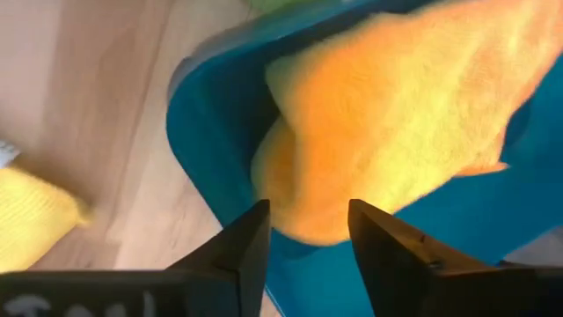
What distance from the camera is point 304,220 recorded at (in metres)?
0.134

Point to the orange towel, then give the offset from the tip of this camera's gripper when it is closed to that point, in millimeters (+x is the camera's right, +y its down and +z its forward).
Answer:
(395, 105), offset (37, -41, 11)

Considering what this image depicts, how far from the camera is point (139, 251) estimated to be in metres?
0.167

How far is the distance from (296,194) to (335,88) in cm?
4.9

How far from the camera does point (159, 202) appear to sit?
157 millimetres

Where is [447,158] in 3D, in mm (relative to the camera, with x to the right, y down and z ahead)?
(84, 0, 144)

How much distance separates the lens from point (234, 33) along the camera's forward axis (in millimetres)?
130

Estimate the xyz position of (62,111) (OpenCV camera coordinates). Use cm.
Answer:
(-9.6, -2.1, 12.4)

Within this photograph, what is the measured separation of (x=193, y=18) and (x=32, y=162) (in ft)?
0.319

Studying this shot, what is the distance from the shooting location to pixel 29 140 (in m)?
0.124

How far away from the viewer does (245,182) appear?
160 millimetres

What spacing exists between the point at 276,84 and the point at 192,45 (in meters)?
0.044

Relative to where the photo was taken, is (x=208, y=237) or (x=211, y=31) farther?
(x=208, y=237)

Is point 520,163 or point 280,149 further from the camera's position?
point 520,163

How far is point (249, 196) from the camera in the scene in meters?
0.162

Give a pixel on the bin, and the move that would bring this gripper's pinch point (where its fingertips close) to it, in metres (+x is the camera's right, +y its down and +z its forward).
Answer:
(212, 132), offset (-0.045, -0.032, 0.033)

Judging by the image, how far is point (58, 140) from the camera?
0.420 ft

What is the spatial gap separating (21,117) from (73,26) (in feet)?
0.151
